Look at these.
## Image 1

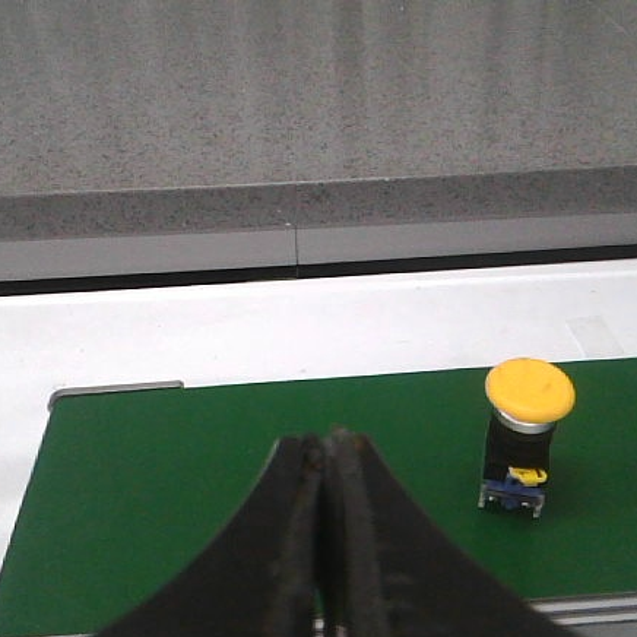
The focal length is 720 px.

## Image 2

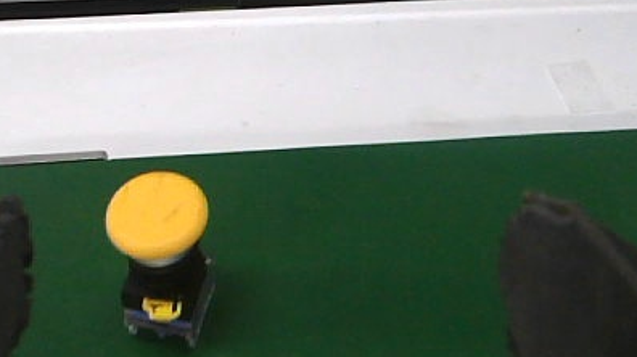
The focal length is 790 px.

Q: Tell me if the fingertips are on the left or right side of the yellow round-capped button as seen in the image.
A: right
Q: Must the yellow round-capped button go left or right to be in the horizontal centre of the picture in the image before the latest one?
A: left
